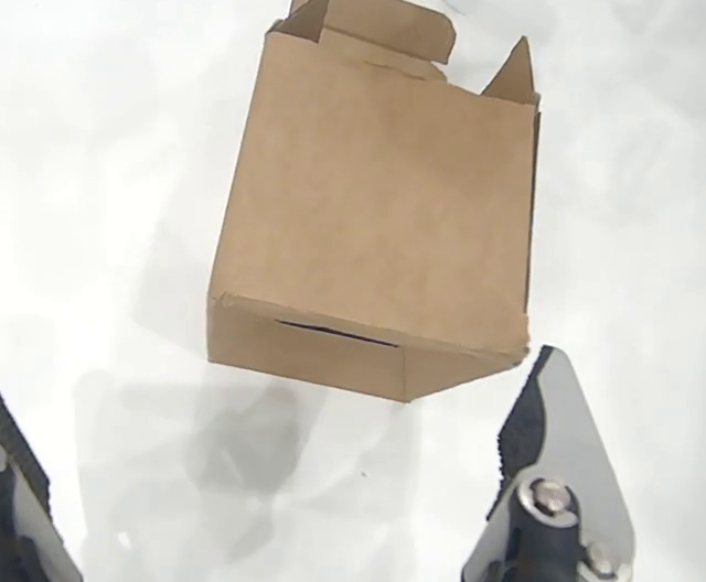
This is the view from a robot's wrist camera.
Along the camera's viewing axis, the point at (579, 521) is 9 centimeters out.
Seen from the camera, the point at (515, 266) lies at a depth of 13 centimeters.
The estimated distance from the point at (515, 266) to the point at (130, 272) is 14 centimeters.
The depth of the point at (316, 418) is 20 centimeters.
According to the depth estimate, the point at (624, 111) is 29 centimeters from the camera.
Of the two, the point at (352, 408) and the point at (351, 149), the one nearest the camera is the point at (351, 149).
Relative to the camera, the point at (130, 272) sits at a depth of 19 centimeters.
